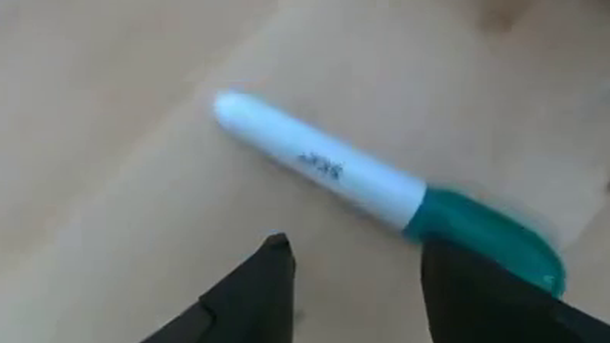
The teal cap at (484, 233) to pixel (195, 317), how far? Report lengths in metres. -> Best guess: 0.071 m.
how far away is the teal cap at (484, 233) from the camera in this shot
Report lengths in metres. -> Close to 0.113 m.
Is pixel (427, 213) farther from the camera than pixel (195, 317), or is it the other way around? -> The more distant is pixel (427, 213).
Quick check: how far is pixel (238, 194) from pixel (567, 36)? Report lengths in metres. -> roughly 0.094 m
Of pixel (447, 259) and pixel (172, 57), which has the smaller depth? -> Pixel (447, 259) is closest.
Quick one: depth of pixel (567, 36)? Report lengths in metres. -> Roughly 0.129 m from the viewpoint.
